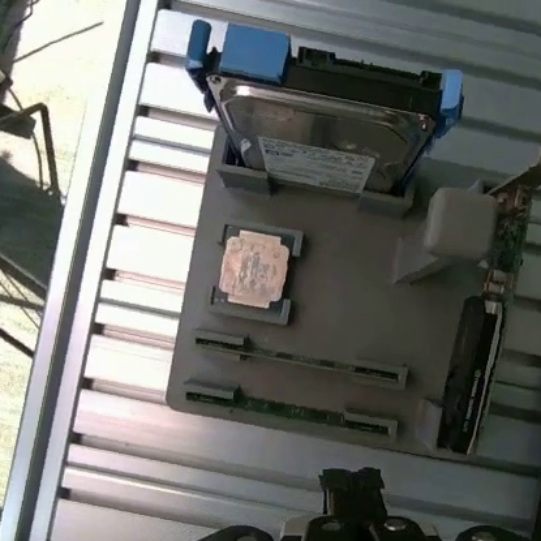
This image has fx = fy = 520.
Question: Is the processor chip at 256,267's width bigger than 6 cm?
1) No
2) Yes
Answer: 1)

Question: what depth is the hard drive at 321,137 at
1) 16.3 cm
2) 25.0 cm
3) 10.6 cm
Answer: 2)

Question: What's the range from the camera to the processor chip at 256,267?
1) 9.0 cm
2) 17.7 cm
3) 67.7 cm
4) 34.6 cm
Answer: 4)

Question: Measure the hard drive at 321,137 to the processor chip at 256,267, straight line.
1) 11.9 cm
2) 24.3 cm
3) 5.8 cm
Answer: 1)

